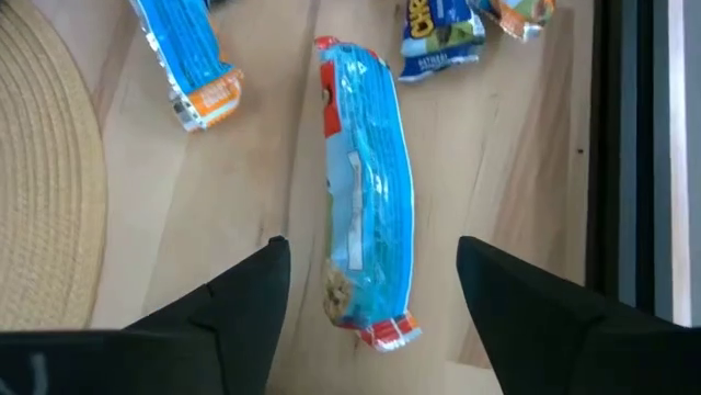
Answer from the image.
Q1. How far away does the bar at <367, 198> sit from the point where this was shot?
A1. around 13.4 centimetres

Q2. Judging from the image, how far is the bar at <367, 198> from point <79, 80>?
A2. around 16.0 centimetres

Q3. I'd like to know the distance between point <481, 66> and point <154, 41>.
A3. around 14.8 centimetres

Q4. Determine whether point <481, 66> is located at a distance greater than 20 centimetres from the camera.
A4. no

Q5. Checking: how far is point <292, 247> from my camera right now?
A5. around 15.6 centimetres

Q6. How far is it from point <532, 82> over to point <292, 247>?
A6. around 13.5 centimetres

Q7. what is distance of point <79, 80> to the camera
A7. around 17.8 centimetres

